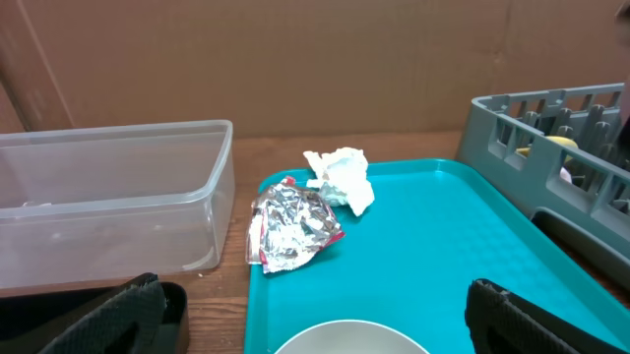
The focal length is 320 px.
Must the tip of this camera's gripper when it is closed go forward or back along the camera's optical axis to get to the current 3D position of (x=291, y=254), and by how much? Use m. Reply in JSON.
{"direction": "forward", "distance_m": 0.215}

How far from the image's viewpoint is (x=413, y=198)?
422mm

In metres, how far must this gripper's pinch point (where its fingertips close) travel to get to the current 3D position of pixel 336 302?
0.207

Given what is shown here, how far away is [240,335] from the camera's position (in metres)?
0.263

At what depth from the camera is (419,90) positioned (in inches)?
23.00

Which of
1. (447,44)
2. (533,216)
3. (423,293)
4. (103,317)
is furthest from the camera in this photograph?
(447,44)

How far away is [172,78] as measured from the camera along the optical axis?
56.9 cm

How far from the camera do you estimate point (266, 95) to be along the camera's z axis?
23.06 inches

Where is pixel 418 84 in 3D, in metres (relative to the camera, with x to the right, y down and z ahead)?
(0.185, -0.171, 0.578)

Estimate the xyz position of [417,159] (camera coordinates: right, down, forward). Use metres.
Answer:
(0.151, -0.028, 0.478)

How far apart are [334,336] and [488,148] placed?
0.329 meters

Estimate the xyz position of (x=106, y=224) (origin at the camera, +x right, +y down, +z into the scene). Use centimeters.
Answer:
(-18.0, 4.0, 27.2)

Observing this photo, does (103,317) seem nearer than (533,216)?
Yes

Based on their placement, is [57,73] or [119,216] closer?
[119,216]

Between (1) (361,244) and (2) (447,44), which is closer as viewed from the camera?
(1) (361,244)

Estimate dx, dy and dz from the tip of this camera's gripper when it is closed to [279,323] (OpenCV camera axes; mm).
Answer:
(-31, 89, 174)

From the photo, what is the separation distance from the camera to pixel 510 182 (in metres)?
0.392

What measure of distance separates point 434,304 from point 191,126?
13.44 inches

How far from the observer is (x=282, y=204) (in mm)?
336

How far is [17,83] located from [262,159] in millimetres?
473

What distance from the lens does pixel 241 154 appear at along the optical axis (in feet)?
1.823

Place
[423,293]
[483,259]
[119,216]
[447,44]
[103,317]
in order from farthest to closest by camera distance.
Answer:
[447,44]
[483,259]
[423,293]
[119,216]
[103,317]

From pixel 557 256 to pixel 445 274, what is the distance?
11.2 cm

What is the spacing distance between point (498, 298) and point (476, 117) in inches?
16.36

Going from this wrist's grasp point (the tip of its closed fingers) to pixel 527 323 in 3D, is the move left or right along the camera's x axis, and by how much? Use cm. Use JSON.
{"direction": "right", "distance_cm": 4.7}

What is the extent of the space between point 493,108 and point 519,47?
6.89 inches

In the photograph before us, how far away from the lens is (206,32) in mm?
532
